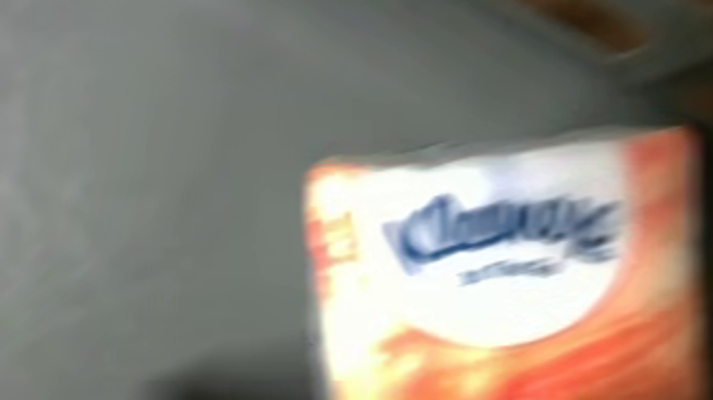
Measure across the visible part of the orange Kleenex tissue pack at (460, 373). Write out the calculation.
Actual size ≈ 5.3 cm
Edges: (325, 378), (706, 366)
Size in pixels = √((706 - 325)² + (378 - 366)²) = 381 px
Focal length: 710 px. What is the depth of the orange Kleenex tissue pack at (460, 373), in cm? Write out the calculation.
Distance = focal length × actual size / size in pixels = 710 × 5.3 / 381 = 9.9 cm
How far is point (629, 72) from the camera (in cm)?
11.6
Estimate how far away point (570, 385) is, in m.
0.093
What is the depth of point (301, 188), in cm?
12.2
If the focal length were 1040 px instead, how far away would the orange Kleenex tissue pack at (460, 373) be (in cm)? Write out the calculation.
Distance = focal length × actual size / size in pixels = 1040 × 5.3 / 381 = 14.5 cm
